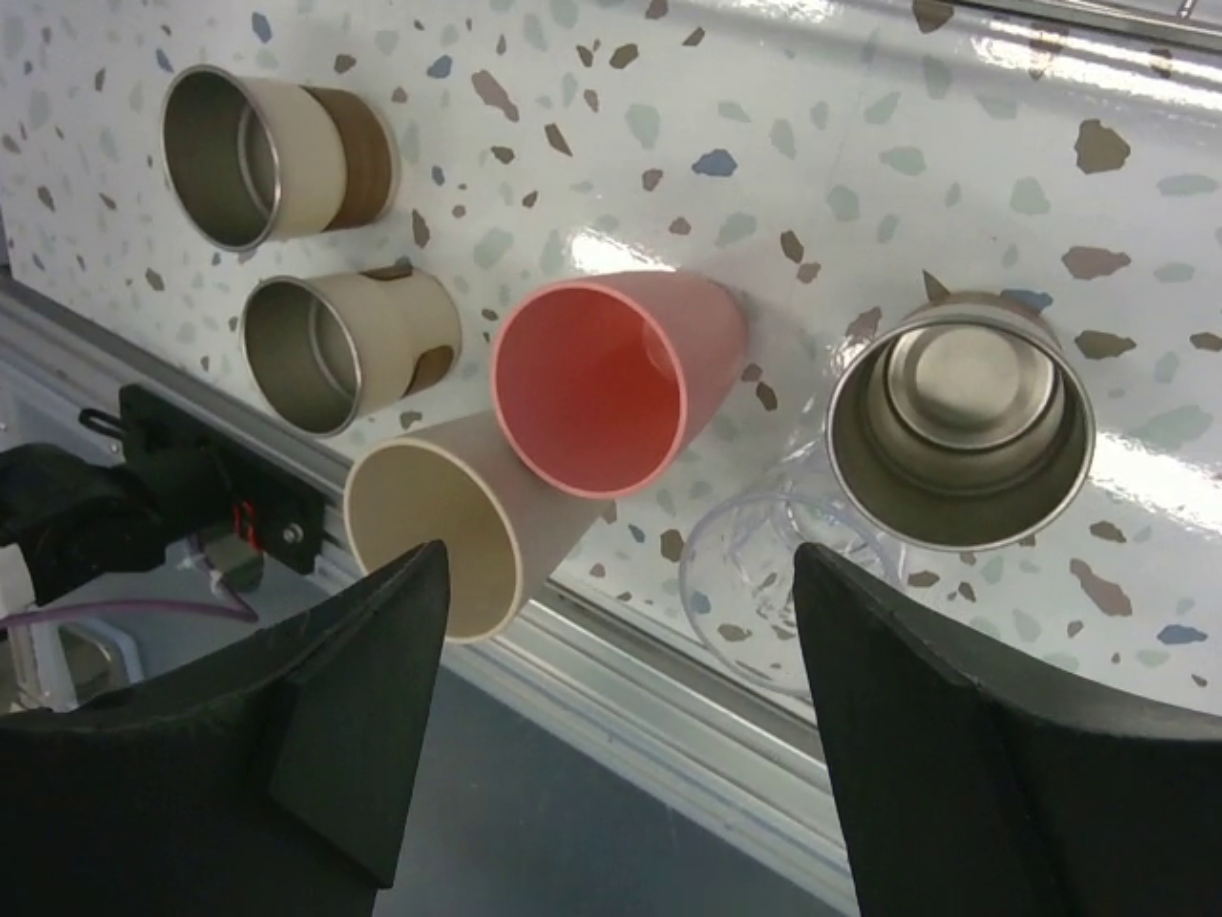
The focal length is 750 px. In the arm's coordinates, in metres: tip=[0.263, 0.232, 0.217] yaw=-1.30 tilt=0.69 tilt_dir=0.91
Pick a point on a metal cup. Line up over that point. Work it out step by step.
Metal cup: at (961, 419)
Where the gripper would land: (837, 368)
Error right in the picture ≈ 0.052 m
Error up in the picture ≈ -0.017 m
Picture right, in the arm's axes = (cos(yaw), sin(yaw)) = (cos(-1.30), sin(-1.30)) = (0.267, -0.964)
Picture up, in the arm's axes = (-sin(yaw), cos(yaw)) = (0.964, 0.267)
Move = error right × picture right + error up × picture up = 0.052 × (0.267, -0.964) + (-0.017) × (0.964, 0.267) = (-0.003, -0.055) m
Target = tip + move = (0.263, 0.232) + (-0.003, -0.055) = (0.260, 0.177) m
Length of the move = √((-0.003)² + (-0.055)²) = 0.055 m
Lined up before the move (within 0.02 m)? 0.055 ≥ 0.02, so no
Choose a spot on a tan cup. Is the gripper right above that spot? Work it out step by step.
Tan cup: at (451, 486)
Where the gripper would land: (837, 368)
Error right in the picture ≈ -0.145 m
Error up in the picture ≈ -0.050 m
Picture right, in the arm's axes = (cos(yaw), sin(yaw)) = (cos(-1.30), sin(-1.30)) = (0.267, -0.964)
Picture up, in the arm's axes = (-sin(yaw), cos(yaw)) = (0.964, 0.267)
Move = error right × picture right + error up × picture up = -0.145 × (0.267, -0.964) + (-0.050) × (0.964, 0.267) = (-0.087, 0.126) m
Target = tip + move = (0.263, 0.232) + (-0.087, 0.126) = (0.176, 0.358) m
Length of the move = √((-0.087)² + 0.126²) = 0.153 m
Lined up (within 0.02 m)? 0.153 ≥ 0.02, so no
